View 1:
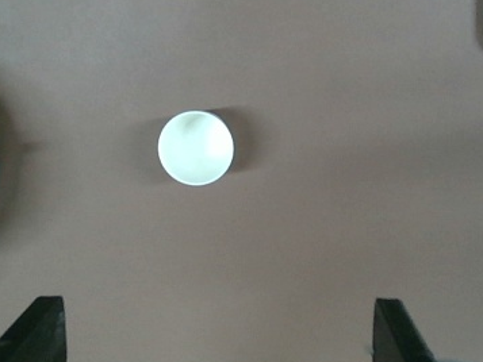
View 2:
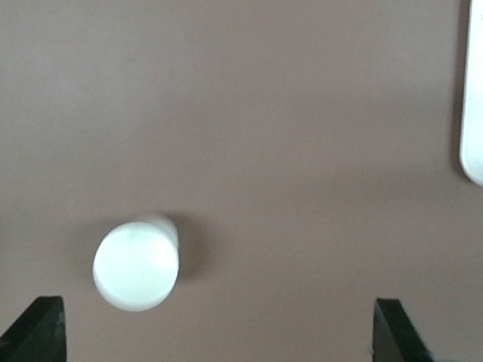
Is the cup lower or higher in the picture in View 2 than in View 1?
Lower.

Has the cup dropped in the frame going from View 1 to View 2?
Yes.

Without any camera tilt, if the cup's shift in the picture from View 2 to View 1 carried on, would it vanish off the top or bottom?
Top.

